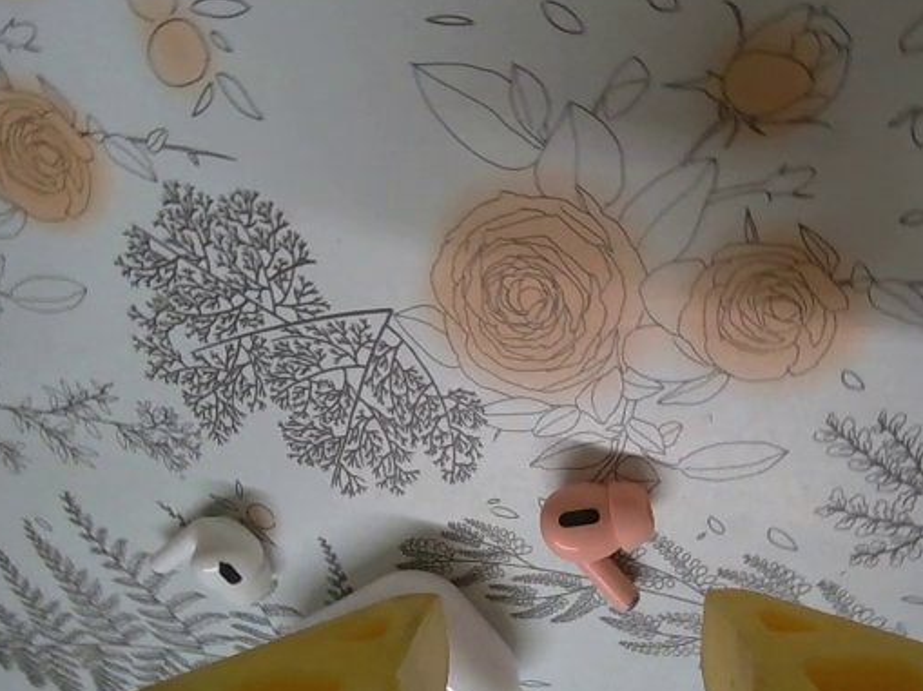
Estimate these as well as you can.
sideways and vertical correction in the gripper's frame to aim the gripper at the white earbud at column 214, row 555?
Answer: 7.9 cm left, then 3.6 cm down.
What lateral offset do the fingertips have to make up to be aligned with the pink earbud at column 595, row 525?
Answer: 0.5 cm right.
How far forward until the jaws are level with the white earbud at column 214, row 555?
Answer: 5.5 cm.
